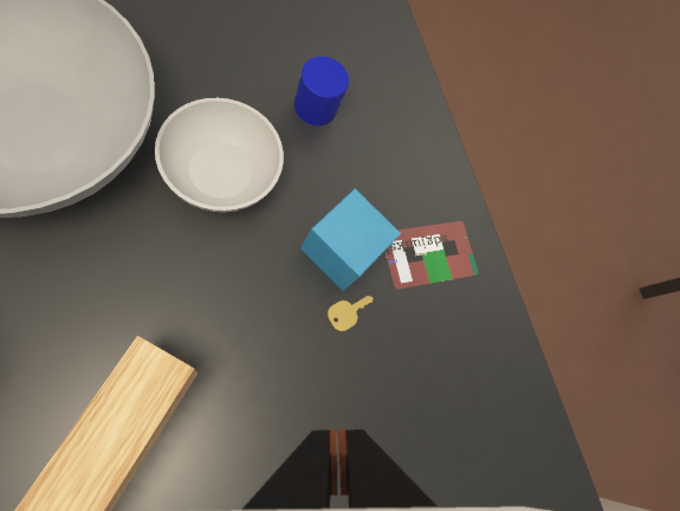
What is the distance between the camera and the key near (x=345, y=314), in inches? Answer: 15.4
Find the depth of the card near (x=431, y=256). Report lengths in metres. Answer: 0.430
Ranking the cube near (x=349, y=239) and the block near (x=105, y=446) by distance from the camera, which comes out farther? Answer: cube
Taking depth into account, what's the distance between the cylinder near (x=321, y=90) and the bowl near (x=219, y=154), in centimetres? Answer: 10.4
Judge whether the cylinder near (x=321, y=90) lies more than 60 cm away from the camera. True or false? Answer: false
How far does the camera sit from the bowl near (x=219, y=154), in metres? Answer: 0.404
